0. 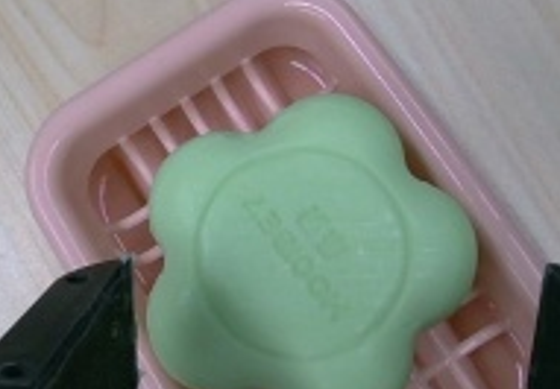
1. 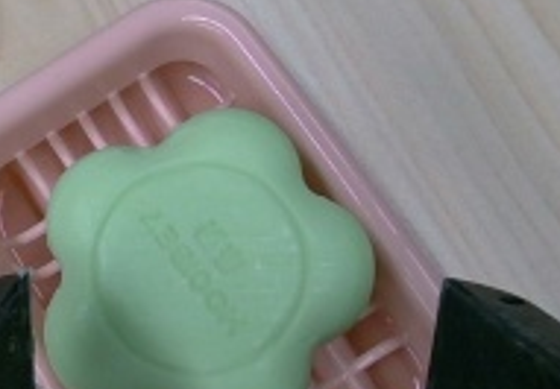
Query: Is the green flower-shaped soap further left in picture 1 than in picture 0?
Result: Yes.
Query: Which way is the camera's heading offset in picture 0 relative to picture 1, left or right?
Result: Left.
